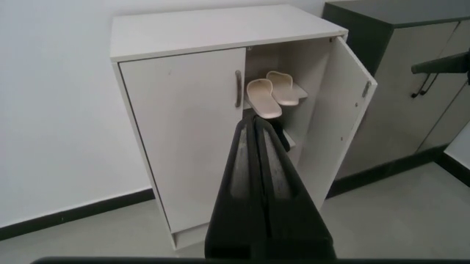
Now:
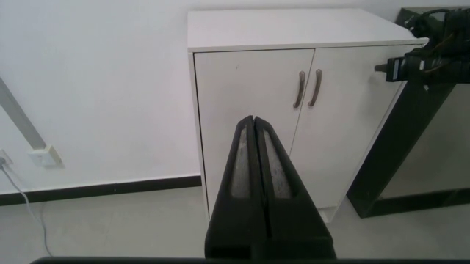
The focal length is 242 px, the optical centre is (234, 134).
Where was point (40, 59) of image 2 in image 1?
out of view
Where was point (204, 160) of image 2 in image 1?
[152, 172]
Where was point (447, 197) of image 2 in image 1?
[388, 169]
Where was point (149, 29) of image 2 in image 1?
[72, 39]
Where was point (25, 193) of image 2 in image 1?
out of view
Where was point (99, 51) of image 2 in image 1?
[14, 68]
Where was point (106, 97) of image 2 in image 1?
[34, 118]
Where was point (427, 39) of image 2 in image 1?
[346, 31]
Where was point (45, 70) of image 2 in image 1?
out of view
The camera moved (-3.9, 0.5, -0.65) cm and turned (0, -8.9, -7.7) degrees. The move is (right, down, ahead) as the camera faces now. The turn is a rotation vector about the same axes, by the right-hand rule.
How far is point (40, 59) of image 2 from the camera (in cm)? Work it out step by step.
In image 1: out of view, so can't triangulate
Estimated depth ~ 64.8 cm
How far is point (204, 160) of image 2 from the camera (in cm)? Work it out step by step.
In image 1: (152, 172)
Lens distortion: small
Corrected for the turn = (152, 172) rotated by (0, 8.9, 7.7) degrees = (188, 162)
Shift in x = 188 - 204 = -16 px
Pixels from centre = 188 - 234 = -46 px
Depth = (focal length * move right - pixels from centre * move ahead) / shift = (242 * (-3.9) - (-46) * (-0.65)) / (-16) = (-943.8 - 29.9) / (-16) = -973.7 / (-16) = 60.9 cm
